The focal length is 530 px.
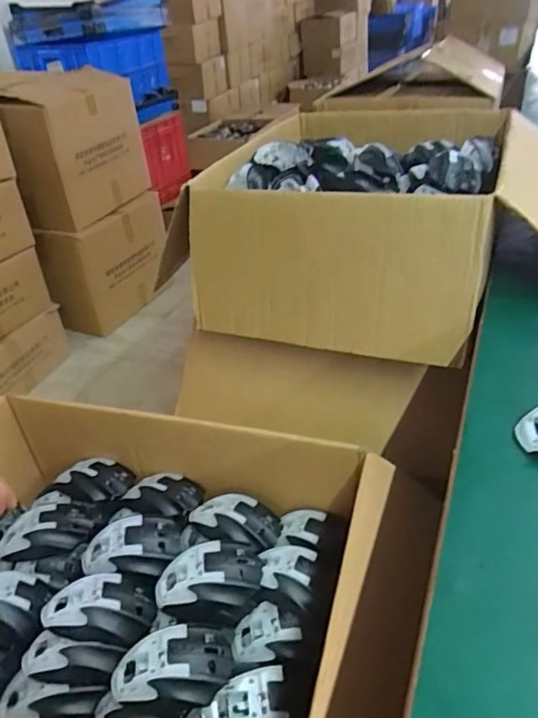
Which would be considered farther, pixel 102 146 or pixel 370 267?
pixel 102 146

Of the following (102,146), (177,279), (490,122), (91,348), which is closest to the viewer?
(490,122)

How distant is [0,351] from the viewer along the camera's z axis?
1630 mm

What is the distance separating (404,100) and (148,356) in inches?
47.37

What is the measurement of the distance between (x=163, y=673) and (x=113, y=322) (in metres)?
1.68

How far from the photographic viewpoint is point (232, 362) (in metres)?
0.81

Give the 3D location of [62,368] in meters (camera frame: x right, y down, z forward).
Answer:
(-0.759, 0.035, 1.939)

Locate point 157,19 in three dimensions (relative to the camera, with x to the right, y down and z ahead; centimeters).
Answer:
(-46.3, -140.4, 218.5)

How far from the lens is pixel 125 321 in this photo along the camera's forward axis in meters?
2.05

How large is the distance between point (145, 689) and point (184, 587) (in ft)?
0.32

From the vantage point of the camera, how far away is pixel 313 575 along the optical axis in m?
0.59

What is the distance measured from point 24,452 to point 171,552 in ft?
0.95

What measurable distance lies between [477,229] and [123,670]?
584mm

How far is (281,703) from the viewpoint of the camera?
0.51 meters

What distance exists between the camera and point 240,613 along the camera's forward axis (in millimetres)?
578

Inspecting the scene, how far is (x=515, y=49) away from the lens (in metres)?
2.01

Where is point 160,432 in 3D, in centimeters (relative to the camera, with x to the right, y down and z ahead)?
(-14.4, 9.8, 70.2)

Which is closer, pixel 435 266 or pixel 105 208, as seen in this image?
pixel 435 266

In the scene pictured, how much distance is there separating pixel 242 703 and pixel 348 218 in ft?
1.70

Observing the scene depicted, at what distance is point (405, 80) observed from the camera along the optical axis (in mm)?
1128

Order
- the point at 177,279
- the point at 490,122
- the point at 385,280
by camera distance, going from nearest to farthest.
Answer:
the point at 385,280 < the point at 490,122 < the point at 177,279

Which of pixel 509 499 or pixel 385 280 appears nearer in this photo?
pixel 509 499

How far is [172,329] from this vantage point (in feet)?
6.36
